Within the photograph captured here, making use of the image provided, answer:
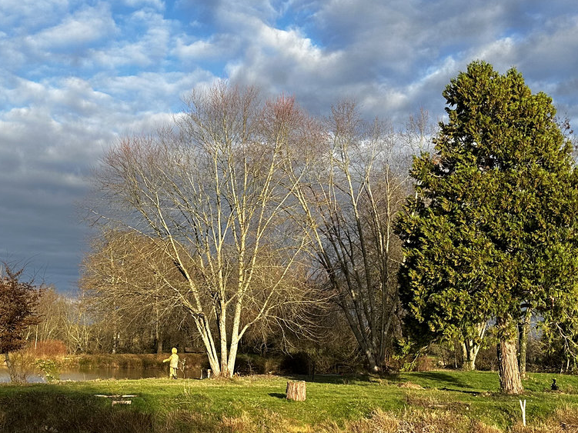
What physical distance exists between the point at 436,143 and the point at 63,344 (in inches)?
1646

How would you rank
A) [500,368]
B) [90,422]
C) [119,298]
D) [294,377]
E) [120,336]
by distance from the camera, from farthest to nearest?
[120,336] > [294,377] > [119,298] > [500,368] > [90,422]

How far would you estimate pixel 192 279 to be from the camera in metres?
35.5

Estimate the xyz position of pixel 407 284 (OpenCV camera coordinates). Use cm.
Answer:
(488, 288, 3029)

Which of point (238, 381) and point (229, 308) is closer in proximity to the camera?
point (238, 381)

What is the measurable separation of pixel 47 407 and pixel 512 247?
18.7m

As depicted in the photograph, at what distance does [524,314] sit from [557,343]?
23.7 feet

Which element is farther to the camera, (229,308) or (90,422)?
(229,308)

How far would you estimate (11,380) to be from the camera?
27025 millimetres

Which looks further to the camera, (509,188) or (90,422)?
(509,188)

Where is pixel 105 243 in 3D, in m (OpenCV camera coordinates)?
(-10.14, 1.49, 38.32)

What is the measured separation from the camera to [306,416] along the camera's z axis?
22.0m

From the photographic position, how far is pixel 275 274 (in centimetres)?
3698

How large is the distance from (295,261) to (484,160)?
11.5 meters

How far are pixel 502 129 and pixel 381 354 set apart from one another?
1544 centimetres

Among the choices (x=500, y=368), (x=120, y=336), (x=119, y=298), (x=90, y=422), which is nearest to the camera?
(x=90, y=422)

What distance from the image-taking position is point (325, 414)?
22.2 m

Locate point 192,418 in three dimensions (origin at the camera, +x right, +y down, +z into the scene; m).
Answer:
(-2.92, 6.09, 20.81)

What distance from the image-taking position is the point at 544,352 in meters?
42.4

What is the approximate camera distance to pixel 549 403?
80.9 ft

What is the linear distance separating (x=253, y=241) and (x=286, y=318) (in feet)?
15.2

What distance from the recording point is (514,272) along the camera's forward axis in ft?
93.5

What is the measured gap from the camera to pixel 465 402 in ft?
79.0
